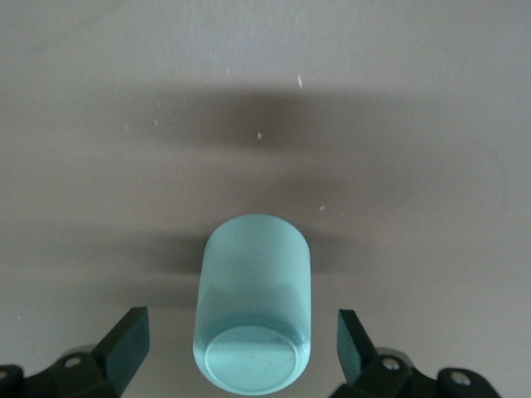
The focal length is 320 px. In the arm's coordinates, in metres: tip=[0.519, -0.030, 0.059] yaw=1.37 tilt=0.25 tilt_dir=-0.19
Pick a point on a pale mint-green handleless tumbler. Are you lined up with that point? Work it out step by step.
Pale mint-green handleless tumbler: at (253, 315)
Going straight down, the gripper lands at: (246, 317)
Gap right in the picture ≈ 0.005 m
Gap up in the picture ≈ 0.017 m
Picture right, in the arm's axes = (cos(yaw), sin(yaw)) = (cos(1.37), sin(1.37)) = (0.199, 0.980)
Picture up, in the arm's axes = (-sin(yaw), cos(yaw)) = (-0.980, 0.199)
Move = gap right * picture right + gap up * picture up = 0.005 * (0.199, 0.980) + 0.017 * (-0.980, 0.199) = (-0.016, 0.008) m
Target = tip + move = (0.519, -0.030) + (-0.016, 0.008) = (0.503, -0.022) m
Length of the move = sqrt((-0.016)^2 + 0.008^2) = 0.018 m
Lined up (within 0.02 m)? 0.018 < 0.02, so yes
